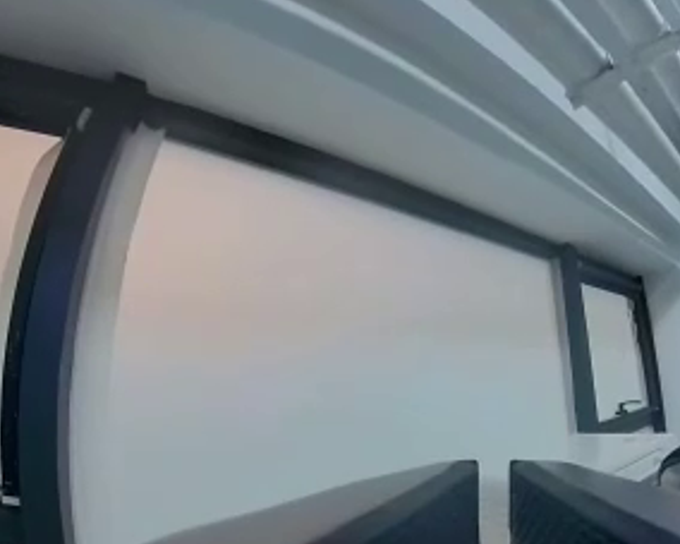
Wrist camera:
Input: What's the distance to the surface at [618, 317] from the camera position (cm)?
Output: Looks like 156 cm.
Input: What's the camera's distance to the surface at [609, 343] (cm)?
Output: That's 144 cm.
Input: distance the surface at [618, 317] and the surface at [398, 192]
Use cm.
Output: Around 149 cm, point to point.
